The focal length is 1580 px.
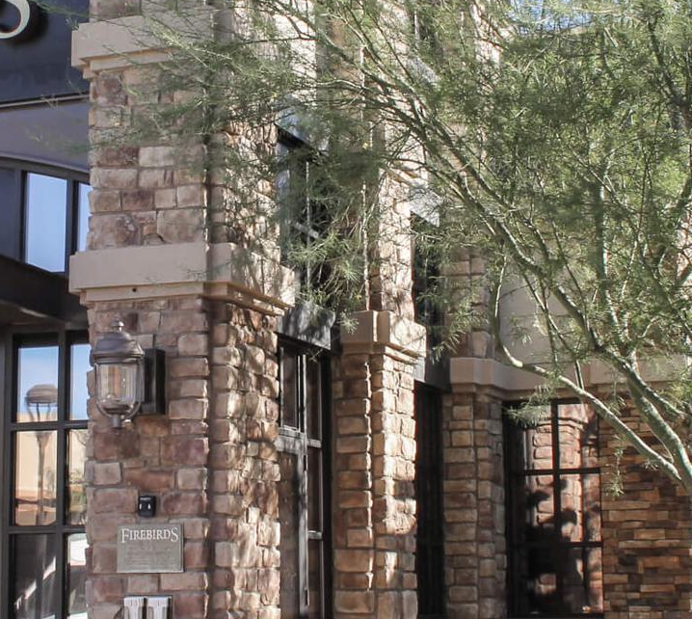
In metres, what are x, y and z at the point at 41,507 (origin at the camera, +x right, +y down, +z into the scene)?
(-2.02, 1.31, 10.49)

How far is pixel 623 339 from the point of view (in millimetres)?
10325

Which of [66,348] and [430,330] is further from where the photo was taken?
[430,330]

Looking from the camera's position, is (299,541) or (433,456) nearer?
(299,541)

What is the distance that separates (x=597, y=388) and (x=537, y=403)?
1.32 m

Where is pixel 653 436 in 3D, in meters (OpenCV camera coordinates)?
(2.69, 1.10, 14.01)

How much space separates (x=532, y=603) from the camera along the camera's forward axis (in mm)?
14698

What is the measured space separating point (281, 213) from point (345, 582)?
3.06m

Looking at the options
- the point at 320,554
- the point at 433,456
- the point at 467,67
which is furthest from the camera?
the point at 433,456

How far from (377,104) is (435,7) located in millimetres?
744

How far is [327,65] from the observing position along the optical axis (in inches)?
408

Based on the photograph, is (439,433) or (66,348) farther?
(439,433)

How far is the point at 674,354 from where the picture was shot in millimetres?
12279

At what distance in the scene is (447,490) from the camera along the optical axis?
46.3 feet

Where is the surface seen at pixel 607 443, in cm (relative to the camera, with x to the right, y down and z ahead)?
(234, 119, 1431)

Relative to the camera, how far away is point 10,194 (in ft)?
36.0

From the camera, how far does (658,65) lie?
9019mm

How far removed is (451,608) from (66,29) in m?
6.14

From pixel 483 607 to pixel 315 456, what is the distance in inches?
113

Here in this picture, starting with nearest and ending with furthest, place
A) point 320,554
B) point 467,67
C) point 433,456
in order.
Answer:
1. point 467,67
2. point 320,554
3. point 433,456

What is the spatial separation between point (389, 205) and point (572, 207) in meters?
2.30

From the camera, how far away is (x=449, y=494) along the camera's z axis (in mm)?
14088

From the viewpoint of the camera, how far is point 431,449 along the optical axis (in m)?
14.1
